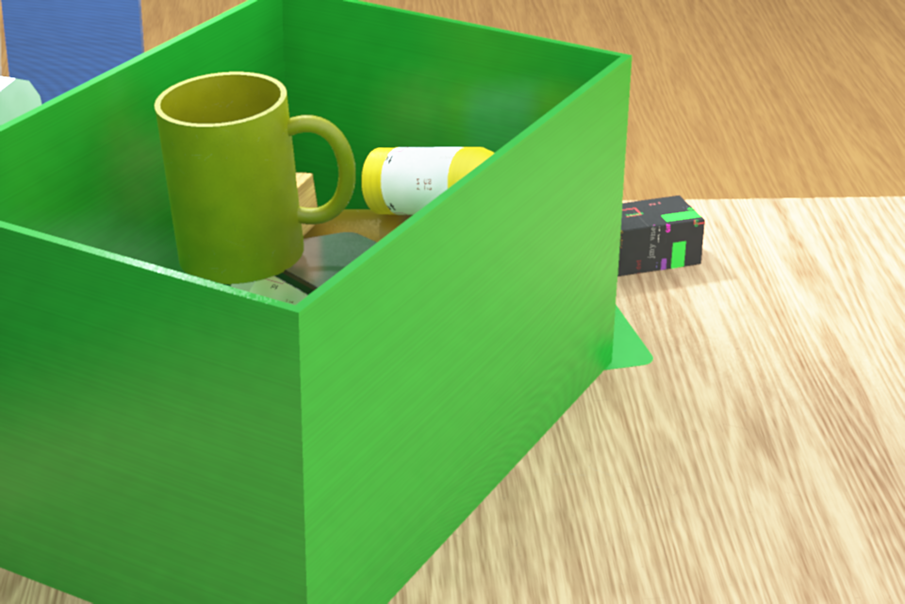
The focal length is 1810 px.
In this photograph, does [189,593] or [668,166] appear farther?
[668,166]

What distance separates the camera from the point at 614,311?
1205mm

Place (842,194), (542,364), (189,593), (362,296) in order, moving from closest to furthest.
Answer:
(362,296), (189,593), (542,364), (842,194)

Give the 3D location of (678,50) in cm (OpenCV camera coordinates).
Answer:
(48.8, -54.3, 391.5)

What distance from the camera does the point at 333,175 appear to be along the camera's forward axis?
126.8 cm

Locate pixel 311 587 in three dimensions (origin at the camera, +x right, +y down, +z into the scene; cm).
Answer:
(-7.0, 14.3, 90.5)

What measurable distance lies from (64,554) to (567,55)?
1.424 feet

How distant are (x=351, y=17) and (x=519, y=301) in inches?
10.34

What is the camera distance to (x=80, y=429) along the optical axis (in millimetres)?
933

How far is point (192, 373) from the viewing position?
876 millimetres

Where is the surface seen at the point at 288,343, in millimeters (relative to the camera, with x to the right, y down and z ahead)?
(-76, 19, 837)

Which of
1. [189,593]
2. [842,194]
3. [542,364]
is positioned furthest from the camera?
[842,194]

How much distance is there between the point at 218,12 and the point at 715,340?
299.3 centimetres

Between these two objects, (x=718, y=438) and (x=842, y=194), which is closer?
(x=718, y=438)

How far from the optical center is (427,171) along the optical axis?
1.134m

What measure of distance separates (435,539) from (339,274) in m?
0.230

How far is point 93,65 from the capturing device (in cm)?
324.7

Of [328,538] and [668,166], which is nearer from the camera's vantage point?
[328,538]

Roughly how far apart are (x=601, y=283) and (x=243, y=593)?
0.357 metres

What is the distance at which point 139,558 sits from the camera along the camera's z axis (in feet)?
3.128

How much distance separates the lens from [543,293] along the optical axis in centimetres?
108.5

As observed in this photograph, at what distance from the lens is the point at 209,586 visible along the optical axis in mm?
936

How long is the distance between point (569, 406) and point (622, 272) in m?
0.189
